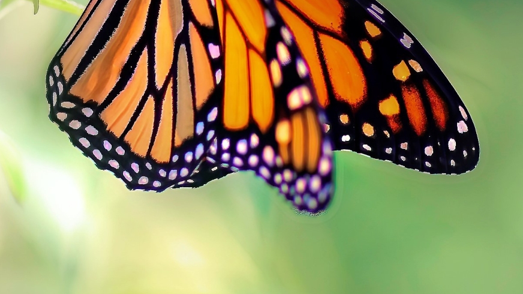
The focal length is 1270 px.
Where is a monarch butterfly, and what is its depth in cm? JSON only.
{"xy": [241, 57], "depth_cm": 19.6}
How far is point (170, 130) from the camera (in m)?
0.202
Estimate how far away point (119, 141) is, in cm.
20.1
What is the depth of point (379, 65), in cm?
18.8
